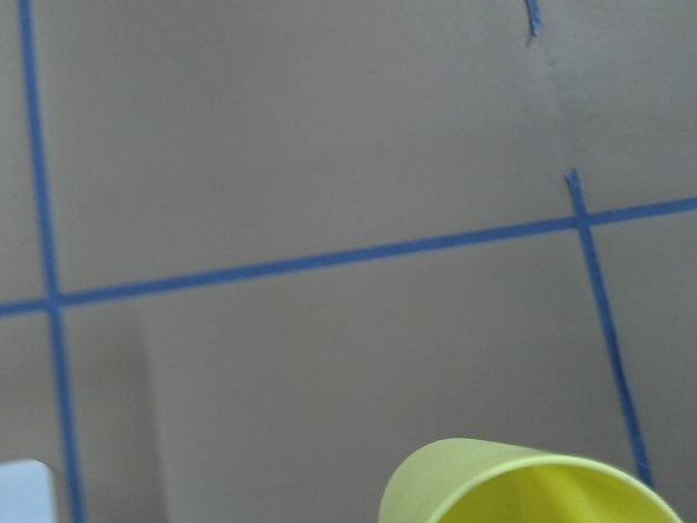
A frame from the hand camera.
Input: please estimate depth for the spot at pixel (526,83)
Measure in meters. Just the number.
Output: 0.441
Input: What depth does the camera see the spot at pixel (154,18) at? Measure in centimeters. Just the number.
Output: 44.2
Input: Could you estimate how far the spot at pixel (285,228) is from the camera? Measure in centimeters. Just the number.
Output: 41.7
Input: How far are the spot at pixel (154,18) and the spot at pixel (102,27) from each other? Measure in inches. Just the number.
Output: 1.6
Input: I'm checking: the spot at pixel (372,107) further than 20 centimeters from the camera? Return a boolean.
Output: True
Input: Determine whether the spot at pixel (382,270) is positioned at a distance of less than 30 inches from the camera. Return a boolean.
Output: True
